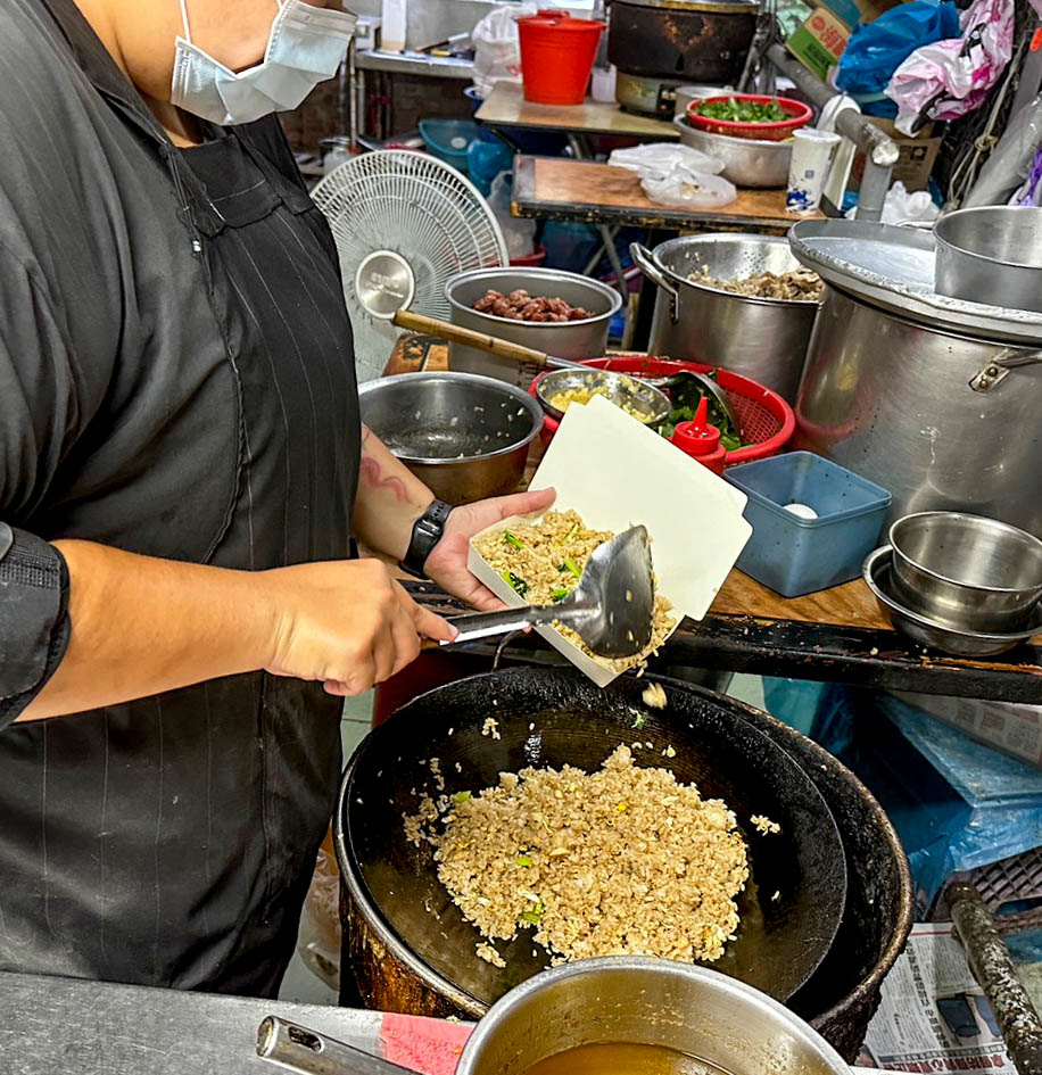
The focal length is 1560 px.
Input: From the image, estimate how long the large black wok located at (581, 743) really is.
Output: 0.49 meters
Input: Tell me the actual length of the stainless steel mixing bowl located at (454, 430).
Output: 0.23 meters
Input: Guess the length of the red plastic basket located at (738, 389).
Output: 0.35 meters
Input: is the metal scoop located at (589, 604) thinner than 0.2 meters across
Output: yes
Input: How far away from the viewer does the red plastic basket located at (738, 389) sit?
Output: 2.08 meters
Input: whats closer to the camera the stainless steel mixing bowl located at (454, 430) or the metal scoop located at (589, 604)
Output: the metal scoop
